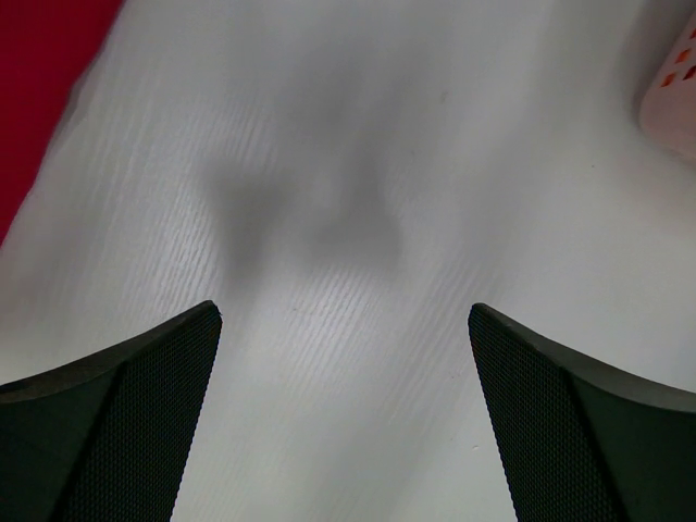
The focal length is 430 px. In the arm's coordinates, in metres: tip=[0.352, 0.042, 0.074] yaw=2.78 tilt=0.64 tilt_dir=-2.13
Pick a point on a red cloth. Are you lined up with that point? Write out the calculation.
Red cloth: at (51, 38)
Where the gripper would land if it went straight down: (326, 268)
Error right in the image ≈ -0.105 m
Error up in the image ≈ 0.097 m
Image right, in the arm's axes = (cos(yaw), sin(yaw)) = (cos(2.78), sin(2.78)) = (-0.935, 0.354)
Image up, in the arm's axes = (-sin(yaw), cos(yaw)) = (-0.354, -0.935)
Move = error right × image right + error up × image up = -0.105 × (-0.935, 0.354) + 0.097 × (-0.354, -0.935) = (0.064, -0.128) m
Target = tip + move = (0.352, 0.042) + (0.064, -0.128) = (0.416, -0.086) m
Distance to move = √(0.064² + (-0.128)²) = 0.143 m
Lined up (within 0.02 m)? 0.143 ≥ 0.02, so no
